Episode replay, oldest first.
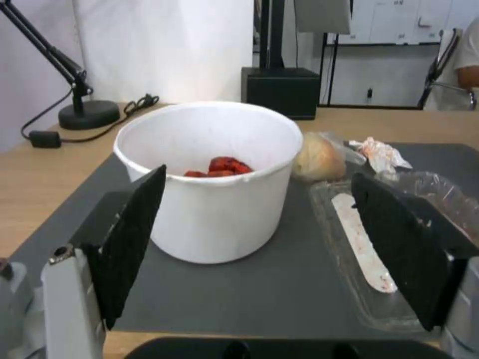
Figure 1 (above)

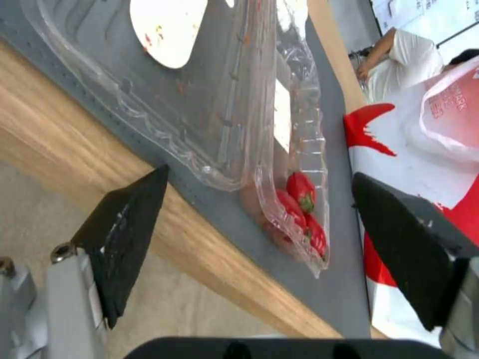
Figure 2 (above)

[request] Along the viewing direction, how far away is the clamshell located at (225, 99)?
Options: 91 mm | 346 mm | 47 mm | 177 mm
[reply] 177 mm
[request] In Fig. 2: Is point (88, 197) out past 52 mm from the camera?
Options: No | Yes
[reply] Yes
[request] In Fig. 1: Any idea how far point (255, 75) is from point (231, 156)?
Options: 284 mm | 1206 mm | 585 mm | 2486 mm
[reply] 284 mm
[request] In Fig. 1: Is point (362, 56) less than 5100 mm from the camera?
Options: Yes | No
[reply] Yes
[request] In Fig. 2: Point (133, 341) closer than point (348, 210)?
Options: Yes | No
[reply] No
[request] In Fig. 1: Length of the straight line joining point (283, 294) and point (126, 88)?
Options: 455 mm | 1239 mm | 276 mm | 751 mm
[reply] 751 mm
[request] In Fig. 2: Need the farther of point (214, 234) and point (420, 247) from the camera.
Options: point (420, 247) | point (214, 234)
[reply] point (214, 234)
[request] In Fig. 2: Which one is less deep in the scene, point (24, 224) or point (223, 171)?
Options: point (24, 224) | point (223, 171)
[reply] point (223, 171)
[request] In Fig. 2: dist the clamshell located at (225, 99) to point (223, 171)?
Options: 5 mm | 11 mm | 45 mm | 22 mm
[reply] 45 mm
